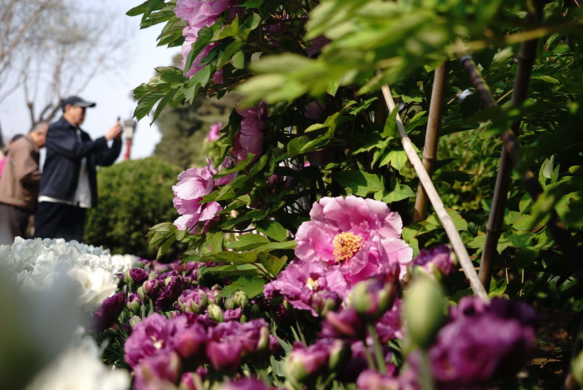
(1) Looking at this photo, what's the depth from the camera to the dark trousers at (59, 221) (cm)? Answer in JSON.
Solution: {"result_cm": 483}
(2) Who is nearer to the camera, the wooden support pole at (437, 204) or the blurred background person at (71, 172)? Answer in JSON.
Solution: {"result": "wooden support pole"}
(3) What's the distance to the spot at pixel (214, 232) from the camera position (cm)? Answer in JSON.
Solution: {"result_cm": 155}
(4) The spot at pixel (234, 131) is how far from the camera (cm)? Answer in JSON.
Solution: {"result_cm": 157}
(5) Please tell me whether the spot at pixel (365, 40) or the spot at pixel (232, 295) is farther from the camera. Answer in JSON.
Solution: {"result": "spot at pixel (232, 295)"}
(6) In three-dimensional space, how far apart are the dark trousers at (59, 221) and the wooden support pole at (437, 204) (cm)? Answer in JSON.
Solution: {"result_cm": 402}
